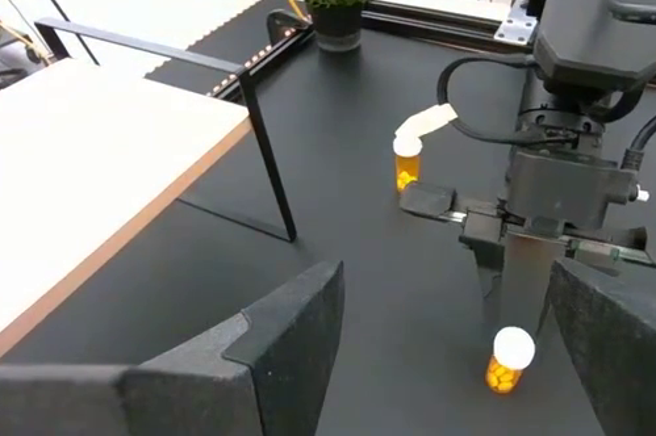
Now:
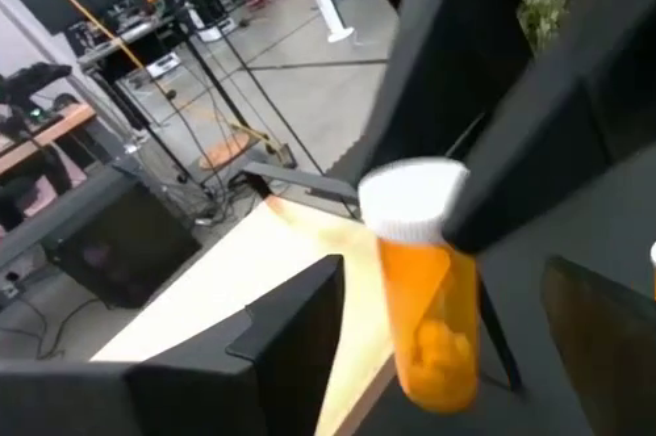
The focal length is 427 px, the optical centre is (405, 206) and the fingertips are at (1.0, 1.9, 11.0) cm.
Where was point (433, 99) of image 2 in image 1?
out of view
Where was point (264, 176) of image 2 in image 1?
[68, 35]
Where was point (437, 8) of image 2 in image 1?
out of view
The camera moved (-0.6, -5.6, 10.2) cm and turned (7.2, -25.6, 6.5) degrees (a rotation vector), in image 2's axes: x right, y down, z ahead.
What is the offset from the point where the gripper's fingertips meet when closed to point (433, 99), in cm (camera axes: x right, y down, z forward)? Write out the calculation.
In image 1: out of view, so can't triangulate
Depth: about 10.8 cm
Right of the camera = (x - centre x) * depth / focal length = (433 - 405) * 10.8 / 427 = 0.7 cm
Down from the camera = (y - centre y) * depth / focal length = (99 - 206) * 10.8 / 427 = -2.7 cm
Offset = (right, down, depth) - fingertips = (0.7, -2.7, 10.8) - (1.0, 1.9, 11.0) = (-0.3, -4.6, -0.2) cm
Between the fingers? no
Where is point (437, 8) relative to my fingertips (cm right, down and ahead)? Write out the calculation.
In image 1: out of view, so can't triangulate
Depth: about 10.3 cm
Right of the camera = (x - centre x) * depth / focal length = (437 - 405) * 10.3 / 427 = 0.8 cm
Down from the camera = (y - centre y) * depth / focal length = (8 - 206) * 10.3 / 427 = -4.8 cm
Offset = (right, down, depth) - fingertips = (0.8, -4.8, 10.3) - (1.0, 1.9, 11.0) = (-0.2, -6.7, -0.7) cm
Between the fingers? no
